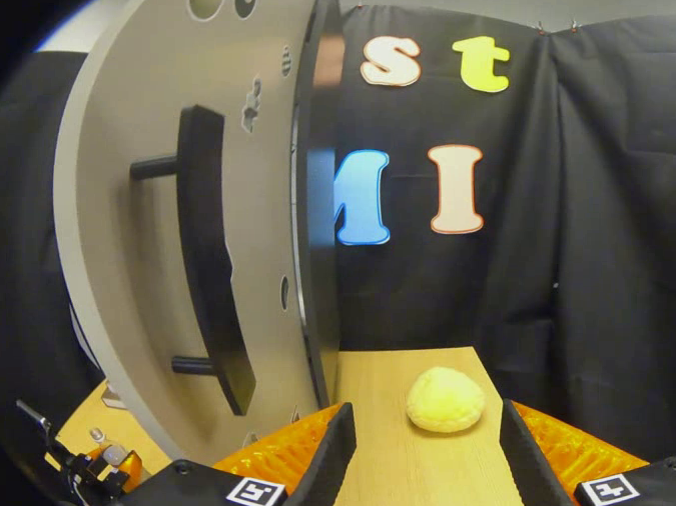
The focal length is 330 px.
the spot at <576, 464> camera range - 0.059 meters
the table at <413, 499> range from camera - 0.376 meters
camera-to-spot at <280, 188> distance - 0.358 meters
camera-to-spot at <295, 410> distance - 0.367 meters
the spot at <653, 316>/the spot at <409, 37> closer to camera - the spot at <653, 316>
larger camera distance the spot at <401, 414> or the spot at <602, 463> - the spot at <401, 414>
